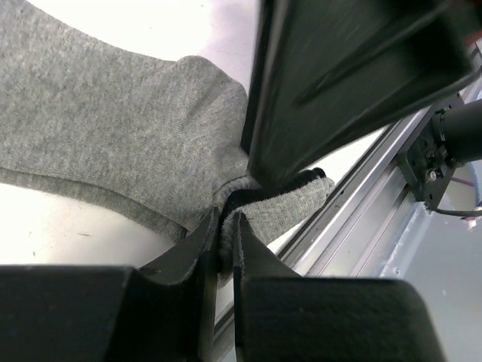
> how far is the aluminium edge rail located at column 354, row 204 off the gripper centerline, left or right?
98 mm to the right
> Robot self-check: advance 90 mm in gripper direction; still short of the aluminium edge rail located at column 354, row 204?
no
